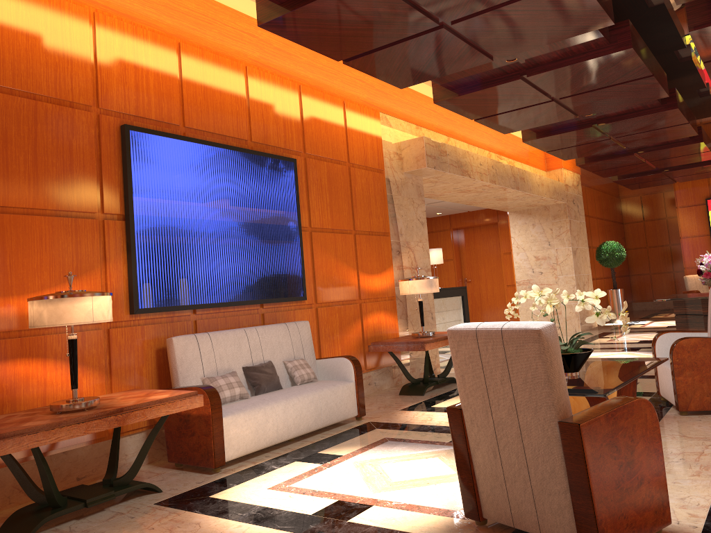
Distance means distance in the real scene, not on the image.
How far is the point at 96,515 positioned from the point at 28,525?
1.20ft

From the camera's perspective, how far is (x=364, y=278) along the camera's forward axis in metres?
7.18

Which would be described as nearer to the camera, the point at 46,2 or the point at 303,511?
the point at 303,511

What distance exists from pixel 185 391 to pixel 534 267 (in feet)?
35.2

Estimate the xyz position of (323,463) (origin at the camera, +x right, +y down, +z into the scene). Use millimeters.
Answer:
(-223, 1531, 4254)

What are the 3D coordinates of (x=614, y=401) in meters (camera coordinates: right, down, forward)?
(1.09, 0.68, 2.60)

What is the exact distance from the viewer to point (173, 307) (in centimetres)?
487

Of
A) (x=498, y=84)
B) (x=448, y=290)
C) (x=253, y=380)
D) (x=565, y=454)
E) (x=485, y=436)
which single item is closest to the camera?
(x=565, y=454)

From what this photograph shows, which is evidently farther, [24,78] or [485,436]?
[24,78]

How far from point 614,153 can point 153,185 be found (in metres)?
9.26

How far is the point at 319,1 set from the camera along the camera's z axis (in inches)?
176

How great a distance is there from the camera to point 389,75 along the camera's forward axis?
20.1 ft

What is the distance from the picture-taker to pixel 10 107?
4062mm

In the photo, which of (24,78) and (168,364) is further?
(168,364)

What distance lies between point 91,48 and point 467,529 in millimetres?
4154

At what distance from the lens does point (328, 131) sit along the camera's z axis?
693 centimetres

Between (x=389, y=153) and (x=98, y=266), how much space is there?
4.50m

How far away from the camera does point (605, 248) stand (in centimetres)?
1467

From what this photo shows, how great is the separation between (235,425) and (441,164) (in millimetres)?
5147

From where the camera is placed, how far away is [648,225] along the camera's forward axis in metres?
18.5

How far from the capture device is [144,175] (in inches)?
189

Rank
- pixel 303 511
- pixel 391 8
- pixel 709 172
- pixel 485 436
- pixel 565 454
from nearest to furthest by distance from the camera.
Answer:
pixel 565 454 < pixel 485 436 < pixel 303 511 < pixel 391 8 < pixel 709 172

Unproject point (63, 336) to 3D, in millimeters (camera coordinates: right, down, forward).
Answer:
(-1982, 645, 4177)
